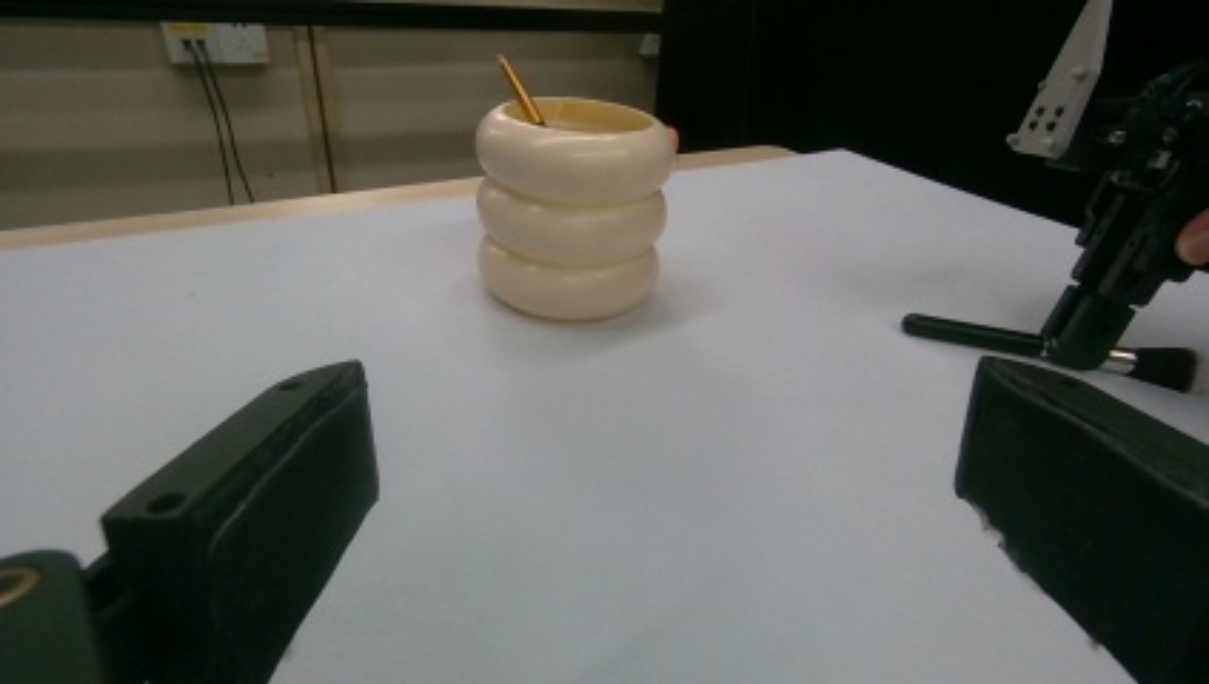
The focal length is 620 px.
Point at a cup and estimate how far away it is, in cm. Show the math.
Location: (571, 206)
Endpoints: (477, 209), (665, 209)
Span in pixels = 665 - 477 = 188 px
Real span ~ 9.7 cm
Depth = focal length * real span / span in pixels = 620 * 9.7 / 188 = 32.0 cm
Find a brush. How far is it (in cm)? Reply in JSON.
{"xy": [1161, 366], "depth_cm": 31.8}
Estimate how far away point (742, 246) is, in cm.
44.6
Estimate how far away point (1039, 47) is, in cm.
88.7
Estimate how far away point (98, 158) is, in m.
1.160
